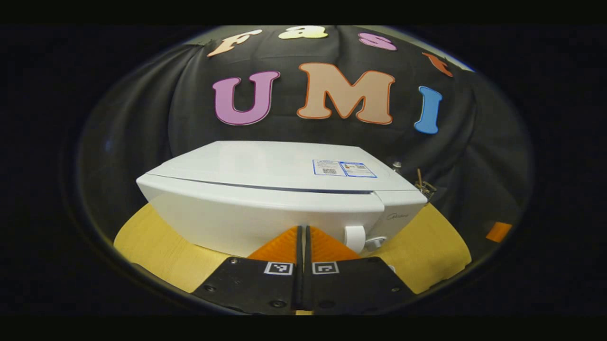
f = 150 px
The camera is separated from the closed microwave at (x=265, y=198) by 13 centimetres.
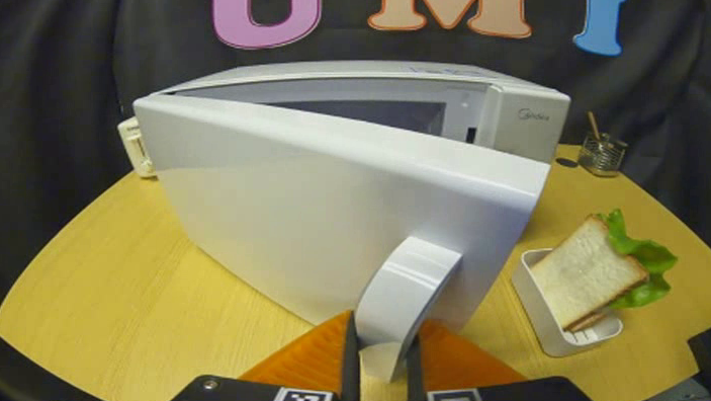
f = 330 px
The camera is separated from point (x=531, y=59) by 57 centimetres.
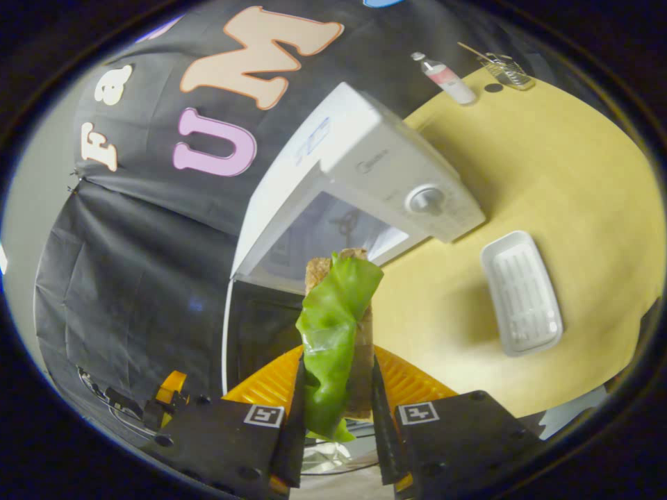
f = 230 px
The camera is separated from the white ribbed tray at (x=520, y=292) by 19 centimetres.
